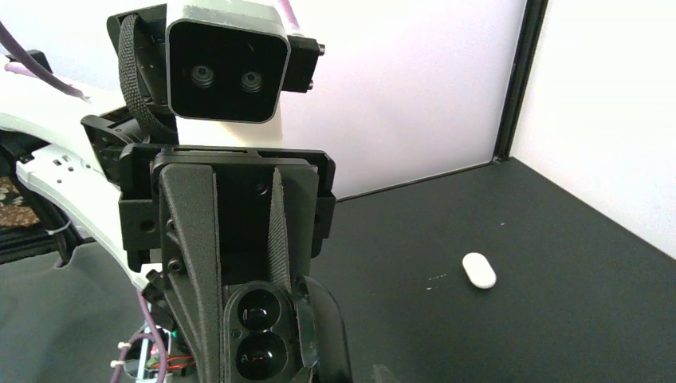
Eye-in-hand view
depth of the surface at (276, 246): 13.9 centimetres
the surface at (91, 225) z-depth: 39.1 centimetres
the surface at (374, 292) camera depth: 55.3 centimetres
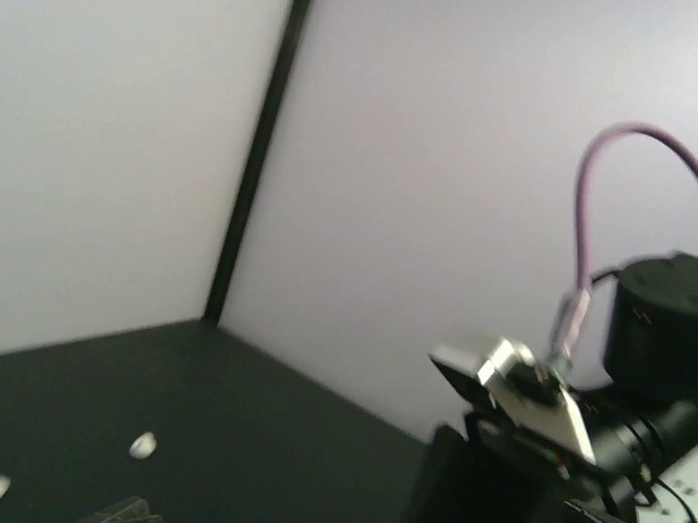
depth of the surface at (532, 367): 20.8 centimetres
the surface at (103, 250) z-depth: 74.1 centimetres
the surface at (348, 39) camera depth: 86.9 centimetres
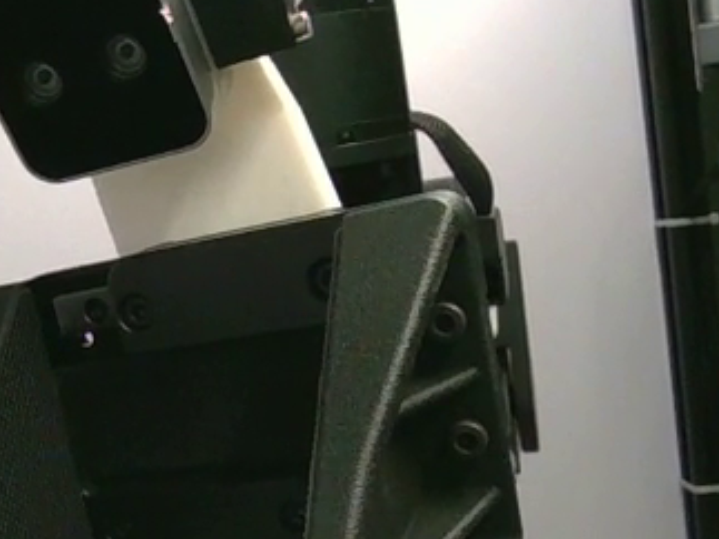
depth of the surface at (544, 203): 78.3 centimetres
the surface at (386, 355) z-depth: 14.8 centimetres
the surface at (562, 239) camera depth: 78.5 centimetres
